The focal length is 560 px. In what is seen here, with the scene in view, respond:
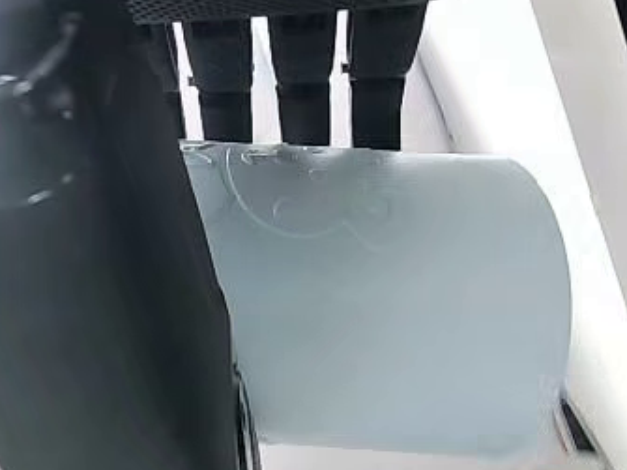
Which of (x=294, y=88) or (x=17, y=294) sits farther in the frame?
(x=294, y=88)

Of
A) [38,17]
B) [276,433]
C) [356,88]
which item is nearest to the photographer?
[38,17]

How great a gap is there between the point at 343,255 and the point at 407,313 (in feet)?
0.05

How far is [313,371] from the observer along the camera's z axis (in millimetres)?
100

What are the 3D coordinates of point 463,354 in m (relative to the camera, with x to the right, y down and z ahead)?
(0.025, 0.020, 0.104)

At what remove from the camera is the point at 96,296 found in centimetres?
6.0

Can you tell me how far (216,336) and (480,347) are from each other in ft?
0.16

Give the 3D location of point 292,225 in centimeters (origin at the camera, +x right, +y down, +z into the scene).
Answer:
(-0.4, -0.2, 10.3)

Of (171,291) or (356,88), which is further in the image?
(356,88)

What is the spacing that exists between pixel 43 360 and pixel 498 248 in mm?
79

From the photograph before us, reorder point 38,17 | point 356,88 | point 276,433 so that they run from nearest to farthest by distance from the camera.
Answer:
point 38,17 < point 276,433 < point 356,88

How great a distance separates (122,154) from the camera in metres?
0.06

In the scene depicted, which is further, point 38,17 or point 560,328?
point 560,328

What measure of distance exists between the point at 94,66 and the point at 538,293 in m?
0.09

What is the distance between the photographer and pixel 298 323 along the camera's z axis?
0.326 ft

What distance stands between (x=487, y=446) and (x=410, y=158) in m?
0.05

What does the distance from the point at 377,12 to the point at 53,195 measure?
0.08 meters

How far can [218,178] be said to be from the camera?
0.10 metres

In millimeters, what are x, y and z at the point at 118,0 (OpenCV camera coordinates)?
(-22, -26, 59)

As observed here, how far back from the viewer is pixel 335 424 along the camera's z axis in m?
0.10

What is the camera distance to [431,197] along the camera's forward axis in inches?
4.32

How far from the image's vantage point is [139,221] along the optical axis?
0.06 meters

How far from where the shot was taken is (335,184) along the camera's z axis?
0.11m
